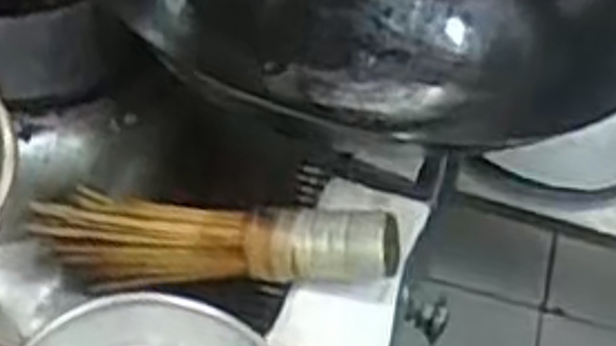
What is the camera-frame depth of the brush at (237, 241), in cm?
93.2
